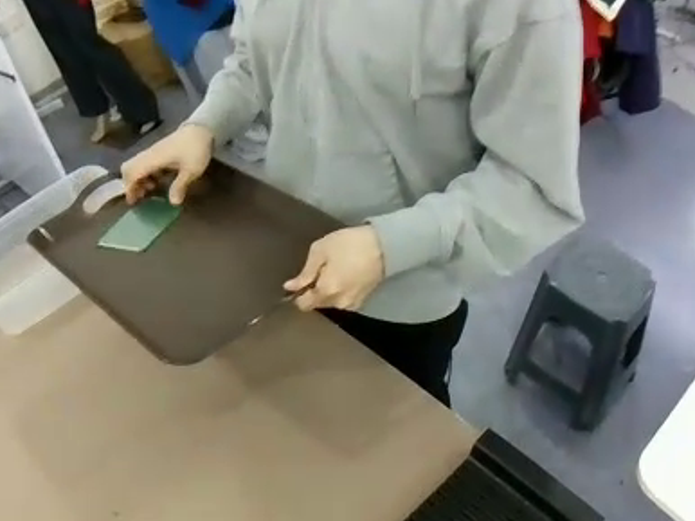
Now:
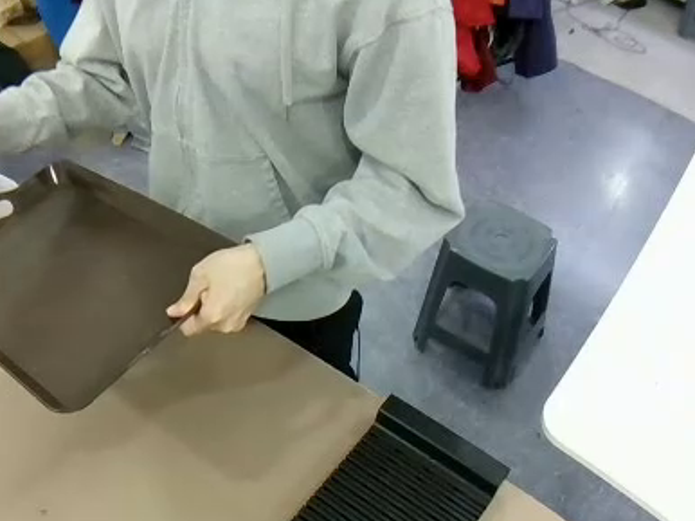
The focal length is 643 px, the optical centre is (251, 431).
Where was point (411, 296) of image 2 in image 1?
[506, 326]
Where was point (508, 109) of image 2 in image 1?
[610, 144]
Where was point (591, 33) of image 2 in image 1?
[694, 73]
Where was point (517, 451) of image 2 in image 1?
[599, 497]
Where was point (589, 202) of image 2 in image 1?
[687, 247]
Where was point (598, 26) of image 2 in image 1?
out of view
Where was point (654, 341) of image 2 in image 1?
out of view
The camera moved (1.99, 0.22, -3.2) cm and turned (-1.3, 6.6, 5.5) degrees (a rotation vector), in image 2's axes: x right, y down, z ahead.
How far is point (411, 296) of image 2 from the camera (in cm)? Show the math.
Same point in image 1: (506, 326)
Lens distortion: too large to triangulate
Depth: about 202.4 cm
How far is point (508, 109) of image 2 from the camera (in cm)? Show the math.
Same point in image 1: (610, 144)
Lens distortion: too large to triangulate
Depth: about 246.5 cm
